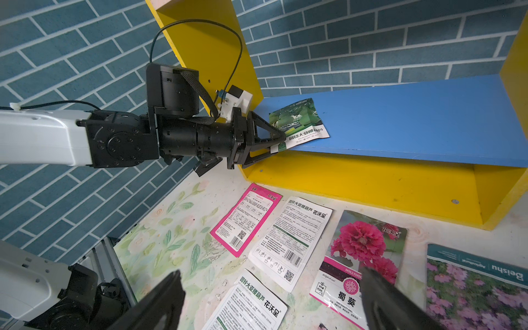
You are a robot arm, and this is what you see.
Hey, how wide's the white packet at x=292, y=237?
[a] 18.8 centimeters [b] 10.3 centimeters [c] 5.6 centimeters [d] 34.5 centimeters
b
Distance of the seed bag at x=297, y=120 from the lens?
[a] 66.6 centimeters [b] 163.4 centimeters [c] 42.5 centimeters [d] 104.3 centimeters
c
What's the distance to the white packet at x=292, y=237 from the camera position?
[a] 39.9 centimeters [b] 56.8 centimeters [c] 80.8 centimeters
a
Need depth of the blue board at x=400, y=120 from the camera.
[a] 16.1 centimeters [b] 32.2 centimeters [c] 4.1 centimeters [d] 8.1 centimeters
b
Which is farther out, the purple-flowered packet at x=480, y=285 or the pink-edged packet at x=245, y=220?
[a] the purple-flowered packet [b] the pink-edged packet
b
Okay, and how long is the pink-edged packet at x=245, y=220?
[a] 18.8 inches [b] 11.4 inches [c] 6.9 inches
c
